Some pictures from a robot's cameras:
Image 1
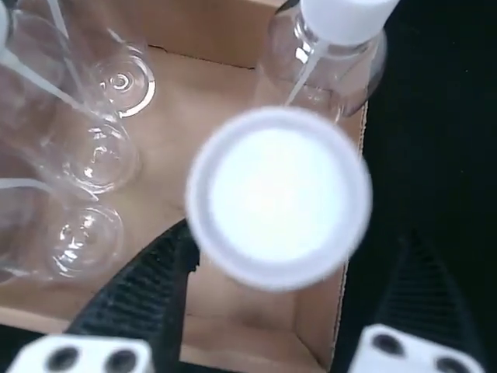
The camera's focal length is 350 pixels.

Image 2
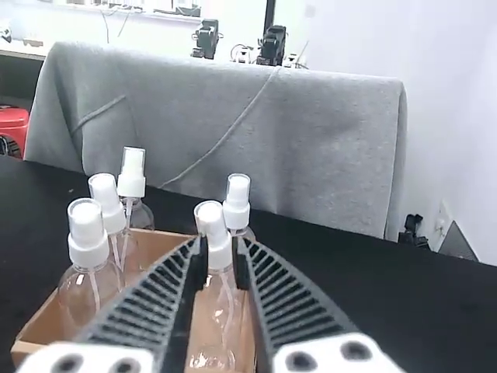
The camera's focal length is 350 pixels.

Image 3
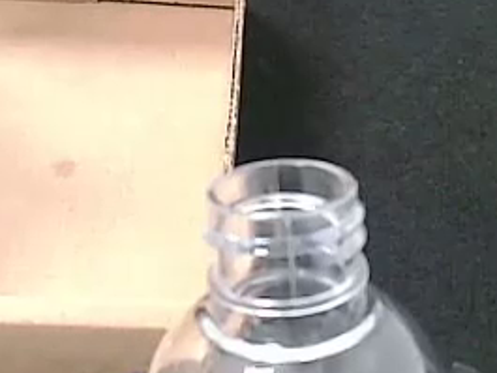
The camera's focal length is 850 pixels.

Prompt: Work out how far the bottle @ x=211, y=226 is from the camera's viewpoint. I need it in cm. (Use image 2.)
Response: 21 cm

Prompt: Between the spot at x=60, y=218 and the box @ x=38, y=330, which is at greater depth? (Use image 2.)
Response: the spot at x=60, y=218

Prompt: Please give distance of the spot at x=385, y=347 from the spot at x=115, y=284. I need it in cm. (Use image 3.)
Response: 15 cm

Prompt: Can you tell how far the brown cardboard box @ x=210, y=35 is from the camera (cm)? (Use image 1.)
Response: 18 cm

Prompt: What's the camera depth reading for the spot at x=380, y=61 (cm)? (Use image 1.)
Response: 11 cm

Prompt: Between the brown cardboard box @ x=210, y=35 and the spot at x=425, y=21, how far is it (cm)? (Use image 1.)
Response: 13 cm

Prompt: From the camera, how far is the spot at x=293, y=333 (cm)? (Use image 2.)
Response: 8 cm

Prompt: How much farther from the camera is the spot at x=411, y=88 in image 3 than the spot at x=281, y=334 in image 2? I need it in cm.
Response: 20 cm

